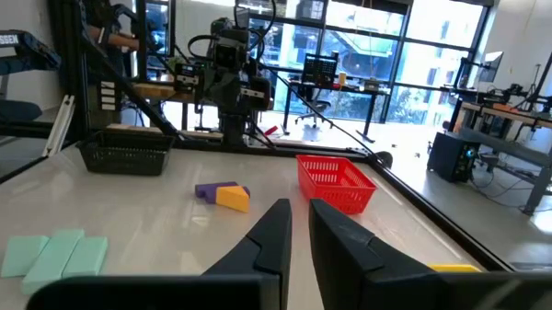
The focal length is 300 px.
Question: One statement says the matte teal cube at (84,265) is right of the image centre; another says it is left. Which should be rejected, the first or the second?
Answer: The first

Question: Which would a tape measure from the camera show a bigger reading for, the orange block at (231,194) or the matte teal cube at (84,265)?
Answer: The orange block

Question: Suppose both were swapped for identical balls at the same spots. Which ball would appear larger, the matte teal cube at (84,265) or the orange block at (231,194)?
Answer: The matte teal cube

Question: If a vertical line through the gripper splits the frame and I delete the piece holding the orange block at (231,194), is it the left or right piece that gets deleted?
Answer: Left

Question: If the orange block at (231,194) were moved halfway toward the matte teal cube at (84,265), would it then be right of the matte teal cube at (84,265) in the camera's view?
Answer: Yes

